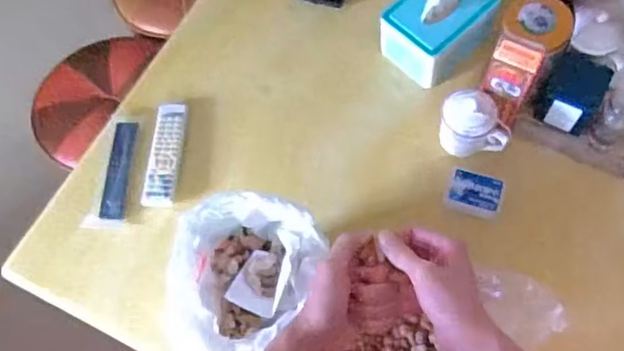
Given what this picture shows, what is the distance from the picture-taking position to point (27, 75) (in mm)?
2485

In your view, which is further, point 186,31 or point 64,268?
point 186,31

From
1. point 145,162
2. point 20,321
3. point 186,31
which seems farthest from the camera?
point 20,321

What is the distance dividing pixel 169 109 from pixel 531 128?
1.998 ft

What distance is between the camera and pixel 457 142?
0.898 metres

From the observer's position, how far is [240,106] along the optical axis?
3.343 ft

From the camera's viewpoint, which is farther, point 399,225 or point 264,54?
point 264,54

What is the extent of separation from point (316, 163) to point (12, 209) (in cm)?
199.0

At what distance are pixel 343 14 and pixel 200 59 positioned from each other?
0.271m

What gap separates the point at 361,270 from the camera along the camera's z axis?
0.489 metres

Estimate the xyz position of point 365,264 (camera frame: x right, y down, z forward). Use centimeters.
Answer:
(4.6, 7.6, 49.0)

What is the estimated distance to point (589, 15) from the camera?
3.038 feet

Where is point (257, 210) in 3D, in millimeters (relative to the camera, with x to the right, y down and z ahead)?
(-69, 45, 745)

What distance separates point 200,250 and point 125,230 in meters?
0.255

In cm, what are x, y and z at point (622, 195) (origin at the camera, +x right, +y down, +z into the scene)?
(49.1, 3.1, 88.2)

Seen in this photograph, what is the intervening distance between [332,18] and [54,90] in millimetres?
647

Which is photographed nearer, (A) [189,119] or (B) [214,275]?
(B) [214,275]

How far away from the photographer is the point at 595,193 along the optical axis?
2.898 feet

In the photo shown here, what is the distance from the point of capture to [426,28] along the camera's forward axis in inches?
37.33

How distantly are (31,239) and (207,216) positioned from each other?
0.373 meters

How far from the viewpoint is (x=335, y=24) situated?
107.2 cm

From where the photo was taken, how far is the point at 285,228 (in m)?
0.748

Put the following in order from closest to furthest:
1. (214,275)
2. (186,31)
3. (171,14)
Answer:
(214,275) → (186,31) → (171,14)
